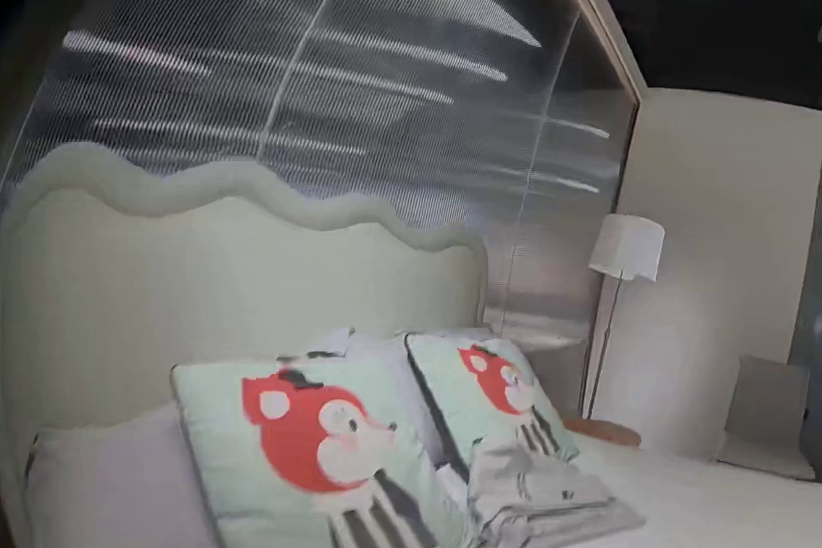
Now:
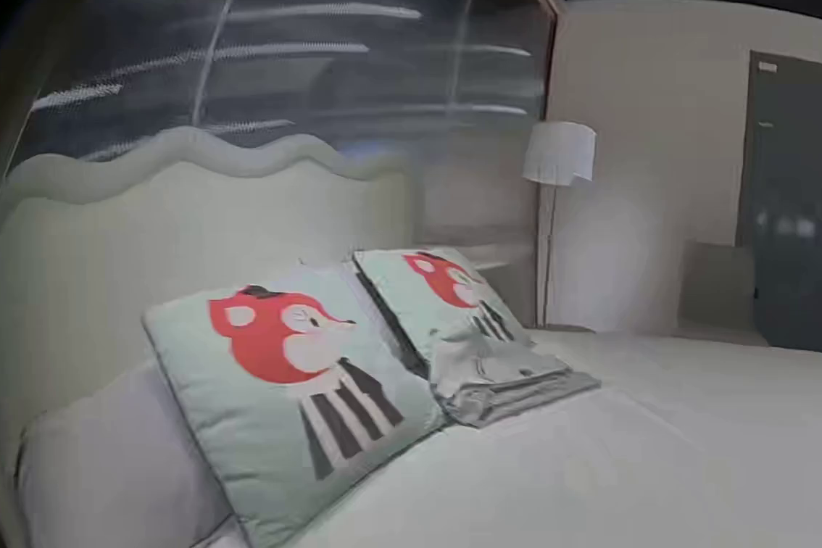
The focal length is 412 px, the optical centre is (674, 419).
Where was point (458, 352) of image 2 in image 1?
[500, 468]
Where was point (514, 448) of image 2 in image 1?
out of view
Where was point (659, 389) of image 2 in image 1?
[701, 535]
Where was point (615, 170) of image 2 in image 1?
[680, 270]
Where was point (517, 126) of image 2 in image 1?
[590, 206]
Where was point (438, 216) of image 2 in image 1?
[501, 295]
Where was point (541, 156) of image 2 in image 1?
[609, 249]
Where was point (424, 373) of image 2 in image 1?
[464, 481]
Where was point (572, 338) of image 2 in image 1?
[618, 454]
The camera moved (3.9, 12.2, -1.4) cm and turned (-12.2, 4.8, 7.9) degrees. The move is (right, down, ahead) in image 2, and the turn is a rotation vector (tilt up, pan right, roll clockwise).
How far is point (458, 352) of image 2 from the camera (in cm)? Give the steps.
Match in image 1: (500, 468)
Lens distortion: too large to triangulate
Estimated depth ≈ 76.7 cm
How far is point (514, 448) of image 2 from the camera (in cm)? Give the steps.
Match in image 1: out of view, so can't triangulate
Estimated depth ≈ 61.3 cm
